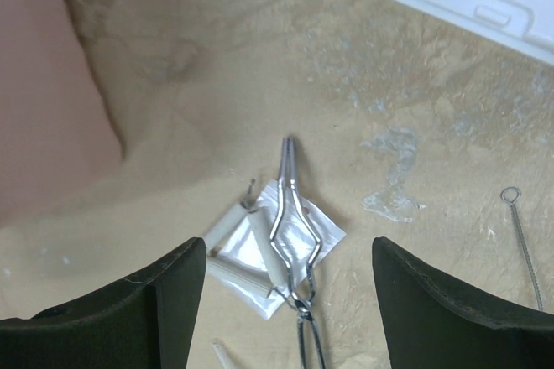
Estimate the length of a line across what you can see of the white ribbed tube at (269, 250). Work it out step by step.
Real size ≈ 5.8 cm
Edge pixels: (255, 211), (283, 288)
Size in pixels = √((283 - 255)² + (288 - 211)²) = 82 px
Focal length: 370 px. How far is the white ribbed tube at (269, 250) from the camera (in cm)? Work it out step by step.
Depth = focal length · real size / size in pixels = 370 · 5.8 / 82 = 26.2 cm
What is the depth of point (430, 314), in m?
0.088
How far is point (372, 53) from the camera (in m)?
0.203
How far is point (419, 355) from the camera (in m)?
0.096
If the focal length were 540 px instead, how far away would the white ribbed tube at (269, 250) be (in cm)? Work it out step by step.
Depth = focal length · real size / size in pixels = 540 · 5.8 / 82 = 38.2 cm
